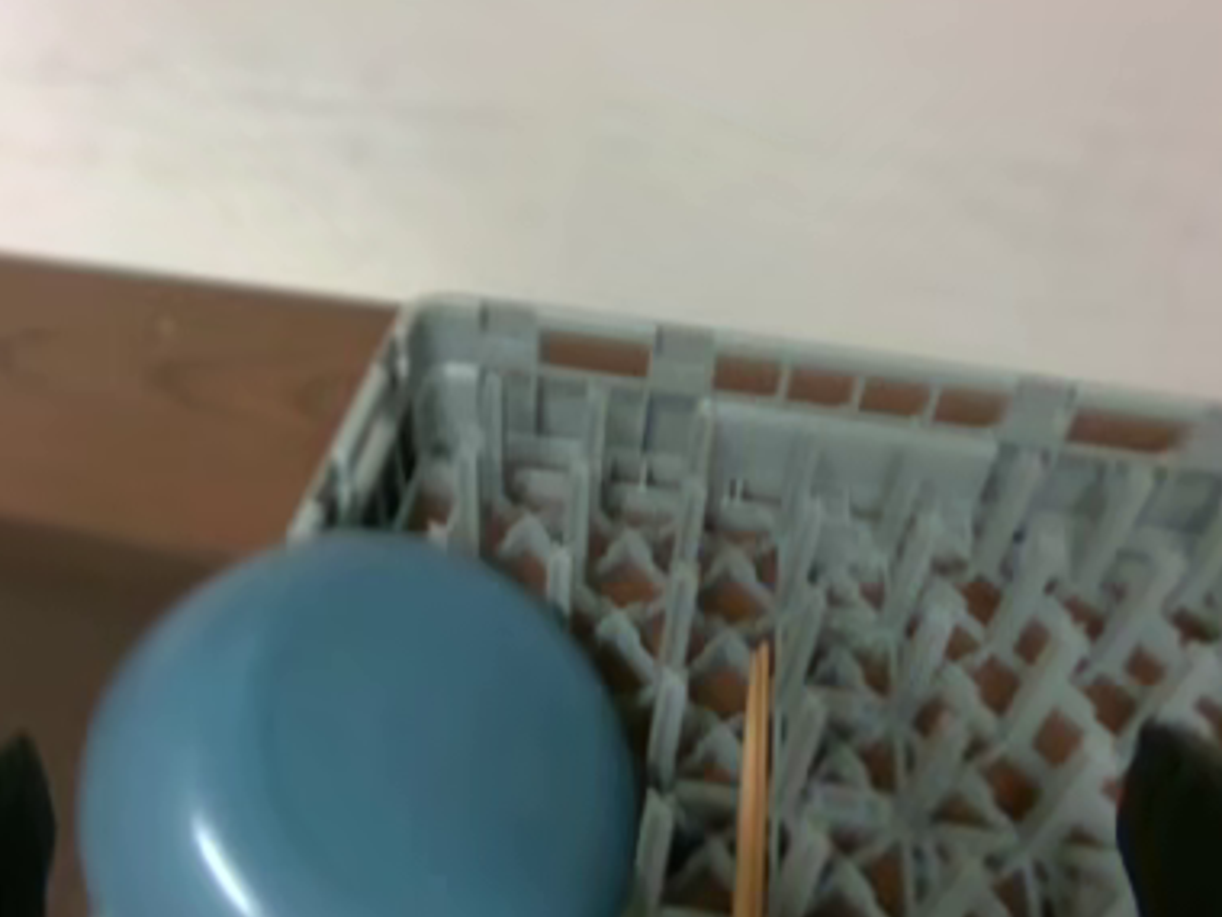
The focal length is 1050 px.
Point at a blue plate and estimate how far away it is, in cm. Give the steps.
Pixel: (361, 783)
Opposite edges: (82, 775), (631, 775)
Span in pixels = 631 - 82 = 549 px
Actual span ~ 18.3 cm
Distance from the camera = focal length * actual span / span in pixels = 1050 * 18.3 / 549 = 35.0 cm
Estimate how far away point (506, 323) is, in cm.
56.3
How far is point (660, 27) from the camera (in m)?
0.571
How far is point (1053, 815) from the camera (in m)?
0.427
